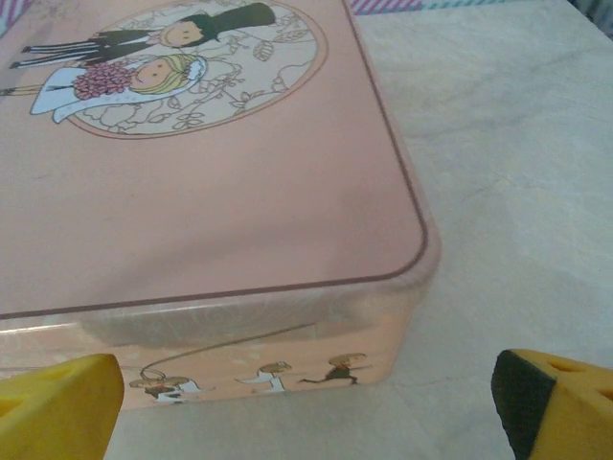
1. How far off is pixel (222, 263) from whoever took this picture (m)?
0.098 m.
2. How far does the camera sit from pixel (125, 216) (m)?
0.108 m.
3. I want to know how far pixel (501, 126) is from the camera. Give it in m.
0.250 m.
